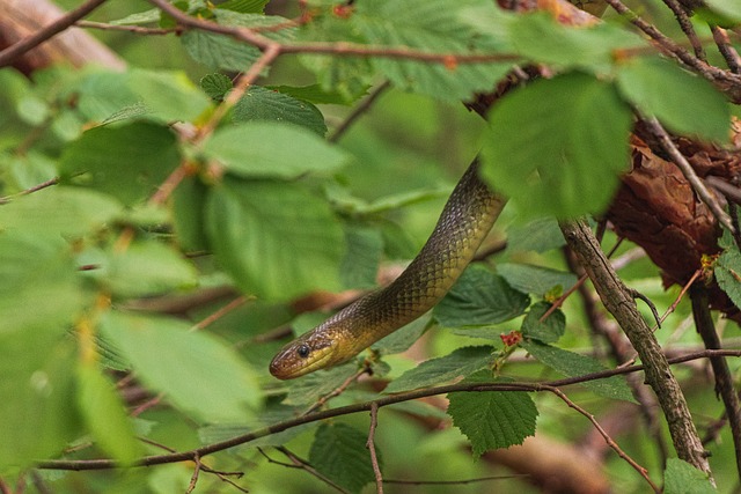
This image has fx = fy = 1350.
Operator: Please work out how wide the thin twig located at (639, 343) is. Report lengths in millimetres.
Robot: Looks like 10 millimetres.
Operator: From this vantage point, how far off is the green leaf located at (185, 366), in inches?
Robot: Roughly 15.4 inches.
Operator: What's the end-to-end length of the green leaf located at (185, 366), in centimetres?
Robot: I'd guess 5.2 centimetres.
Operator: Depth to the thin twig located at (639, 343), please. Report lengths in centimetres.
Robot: It's about 58.7 centimetres away.
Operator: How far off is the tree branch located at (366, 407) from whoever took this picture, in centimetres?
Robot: Roughly 60.6 centimetres.
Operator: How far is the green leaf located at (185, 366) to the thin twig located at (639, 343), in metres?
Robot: Estimated: 0.260 metres.
